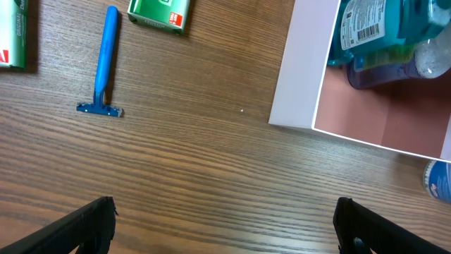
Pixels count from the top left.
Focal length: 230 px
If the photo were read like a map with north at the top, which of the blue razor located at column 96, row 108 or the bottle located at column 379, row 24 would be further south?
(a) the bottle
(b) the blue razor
(b)
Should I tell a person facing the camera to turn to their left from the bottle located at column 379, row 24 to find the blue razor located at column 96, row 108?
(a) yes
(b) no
(b)
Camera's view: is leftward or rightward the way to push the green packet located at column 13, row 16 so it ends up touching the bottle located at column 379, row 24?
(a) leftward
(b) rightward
(b)
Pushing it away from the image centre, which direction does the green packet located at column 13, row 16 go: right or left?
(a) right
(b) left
(b)
